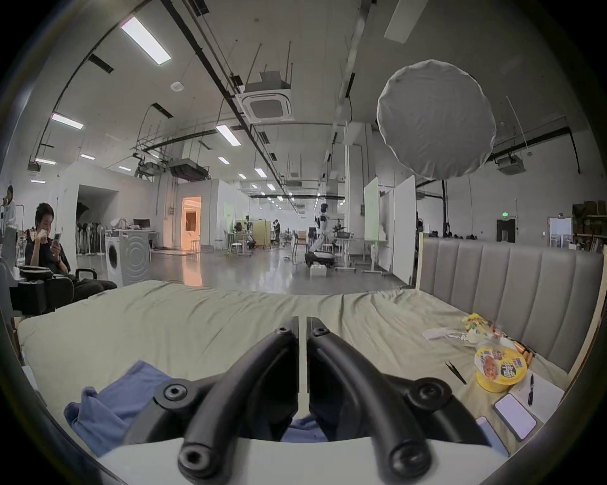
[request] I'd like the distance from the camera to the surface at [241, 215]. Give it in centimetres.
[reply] 753.2 cm, roughly.
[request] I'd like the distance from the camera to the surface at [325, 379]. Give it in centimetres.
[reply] 6.6 cm, roughly.
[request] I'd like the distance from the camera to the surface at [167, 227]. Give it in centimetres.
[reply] 603.8 cm, roughly.
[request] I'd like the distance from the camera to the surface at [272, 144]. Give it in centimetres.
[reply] 696.0 cm, roughly.
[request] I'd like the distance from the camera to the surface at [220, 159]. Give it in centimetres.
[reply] 702.6 cm, roughly.
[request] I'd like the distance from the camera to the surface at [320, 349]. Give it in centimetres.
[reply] 7.3 cm, roughly.
